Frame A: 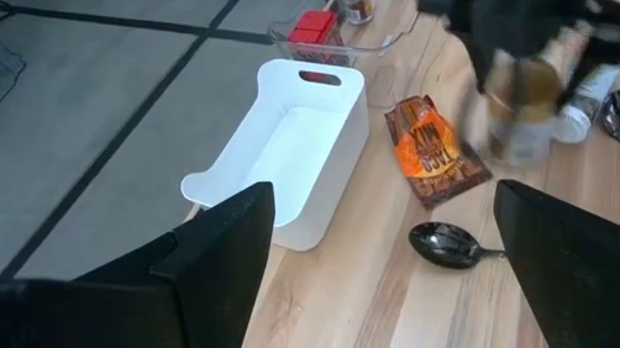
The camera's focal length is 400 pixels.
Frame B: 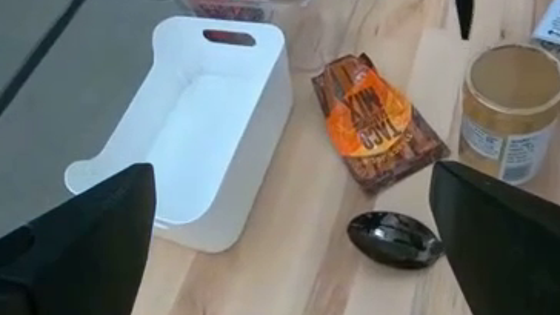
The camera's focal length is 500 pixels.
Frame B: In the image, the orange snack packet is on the right.
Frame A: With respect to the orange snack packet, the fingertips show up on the left side of the frame.
